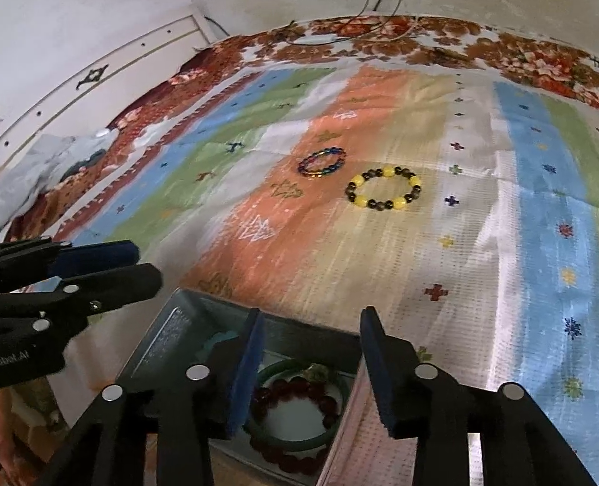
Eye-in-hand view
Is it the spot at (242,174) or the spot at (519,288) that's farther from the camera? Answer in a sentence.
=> Of the spot at (242,174) and the spot at (519,288), the camera is farther from the spot at (242,174).
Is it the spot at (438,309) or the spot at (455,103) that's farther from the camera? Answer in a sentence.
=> Of the spot at (438,309) and the spot at (455,103), the camera is farther from the spot at (455,103).
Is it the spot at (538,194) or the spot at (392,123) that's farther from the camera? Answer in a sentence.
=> Of the spot at (538,194) and the spot at (392,123), the camera is farther from the spot at (392,123).
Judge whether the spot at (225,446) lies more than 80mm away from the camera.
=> yep
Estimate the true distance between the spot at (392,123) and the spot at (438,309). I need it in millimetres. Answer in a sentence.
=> The distance from the spot at (392,123) to the spot at (438,309) is 313mm.
